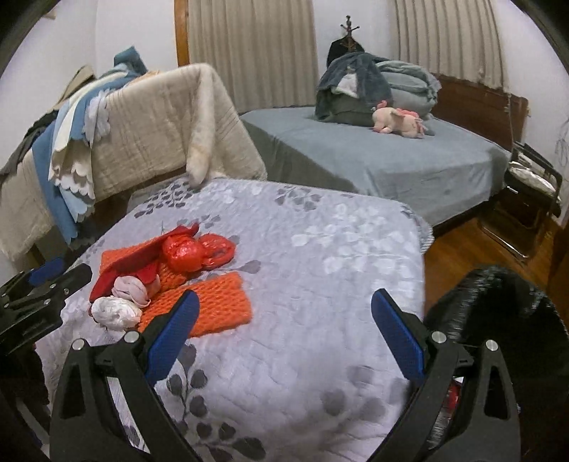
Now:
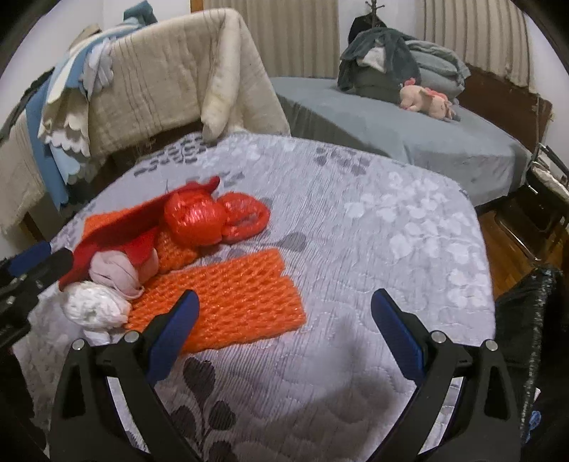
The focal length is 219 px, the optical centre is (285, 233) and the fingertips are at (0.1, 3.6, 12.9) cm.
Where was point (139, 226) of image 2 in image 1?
[145, 259]
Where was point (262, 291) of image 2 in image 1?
[225, 298]
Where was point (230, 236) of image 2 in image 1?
[208, 265]
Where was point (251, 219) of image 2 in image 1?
[222, 252]
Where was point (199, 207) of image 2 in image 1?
[185, 245]
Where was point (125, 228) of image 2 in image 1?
[135, 260]
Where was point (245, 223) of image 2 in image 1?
[218, 255]
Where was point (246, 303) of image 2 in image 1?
[214, 306]
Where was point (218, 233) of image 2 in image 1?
[199, 263]
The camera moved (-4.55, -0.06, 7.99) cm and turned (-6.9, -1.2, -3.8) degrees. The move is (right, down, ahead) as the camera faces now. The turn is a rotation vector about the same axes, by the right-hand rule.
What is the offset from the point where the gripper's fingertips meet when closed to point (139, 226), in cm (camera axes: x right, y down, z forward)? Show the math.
Same point in image 1: (145, 259)
Lens distortion: too large to triangulate
Depth ≈ 15.8 cm
Right of the camera ≈ -12.7 cm
Down from the camera ≈ -0.6 cm
Offset = (right, down, depth) - fingertips = (-12.7, -0.6, 15.8) - (0.1, 3.6, 12.9) = (-12.8, -4.2, 2.9) cm
Between the fingers? no
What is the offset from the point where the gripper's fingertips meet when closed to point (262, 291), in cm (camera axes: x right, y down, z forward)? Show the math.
Same point in image 1: (225, 298)
Lens distortion: too large to triangulate
Depth ≈ 13.8 cm
Right of the camera ≈ -1.5 cm
Down from the camera ≈ 3.8 cm
Offset = (right, down, depth) - fingertips = (-1.5, 3.8, 13.8) - (0.1, 3.6, 12.9) = (-1.6, 0.2, 0.9) cm
Between the fingers? maybe
